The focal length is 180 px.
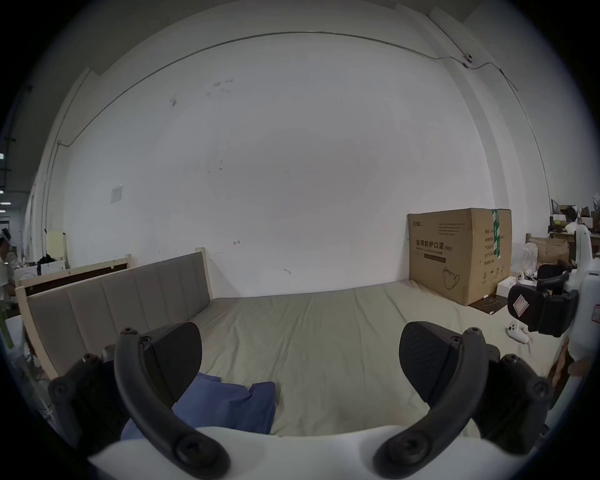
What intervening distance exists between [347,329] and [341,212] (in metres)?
0.75

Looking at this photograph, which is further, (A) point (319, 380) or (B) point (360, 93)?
(B) point (360, 93)

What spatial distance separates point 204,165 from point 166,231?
588 millimetres

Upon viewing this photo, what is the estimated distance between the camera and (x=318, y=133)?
1.12 meters

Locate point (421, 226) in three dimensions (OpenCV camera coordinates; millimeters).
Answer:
(814, -99, 1014)

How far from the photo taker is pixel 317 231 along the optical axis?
3.815 feet

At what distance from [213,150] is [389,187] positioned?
1.32 metres

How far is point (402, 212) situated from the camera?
1163mm

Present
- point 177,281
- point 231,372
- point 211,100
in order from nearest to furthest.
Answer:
point 231,372
point 177,281
point 211,100

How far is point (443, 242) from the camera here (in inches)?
31.70

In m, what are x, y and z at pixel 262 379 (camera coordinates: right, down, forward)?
(-0.113, 0.417, 0.421)

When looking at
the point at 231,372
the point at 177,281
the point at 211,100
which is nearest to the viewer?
the point at 231,372

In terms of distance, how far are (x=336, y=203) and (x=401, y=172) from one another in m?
0.59

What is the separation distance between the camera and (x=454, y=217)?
696 mm

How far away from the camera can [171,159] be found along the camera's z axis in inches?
43.35

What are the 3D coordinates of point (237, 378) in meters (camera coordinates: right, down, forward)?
(-0.191, 0.423, 0.416)

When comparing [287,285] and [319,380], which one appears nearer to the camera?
[319,380]

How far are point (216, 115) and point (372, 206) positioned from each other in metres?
1.41

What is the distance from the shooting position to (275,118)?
1.10 metres

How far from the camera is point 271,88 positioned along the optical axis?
1.08 meters

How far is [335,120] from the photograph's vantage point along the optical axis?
1.11m

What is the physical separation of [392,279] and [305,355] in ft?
3.10

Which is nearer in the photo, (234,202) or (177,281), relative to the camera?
(177,281)
